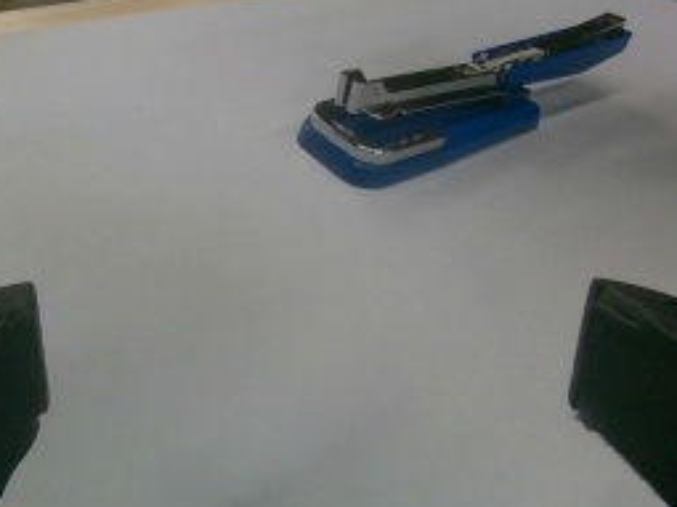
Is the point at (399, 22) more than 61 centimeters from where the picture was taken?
No.
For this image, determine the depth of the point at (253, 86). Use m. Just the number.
0.327
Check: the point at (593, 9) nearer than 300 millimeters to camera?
No.
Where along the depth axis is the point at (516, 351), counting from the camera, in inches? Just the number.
8.1
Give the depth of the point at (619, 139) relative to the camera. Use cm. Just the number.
34.1
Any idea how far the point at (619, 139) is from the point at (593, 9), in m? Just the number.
0.226
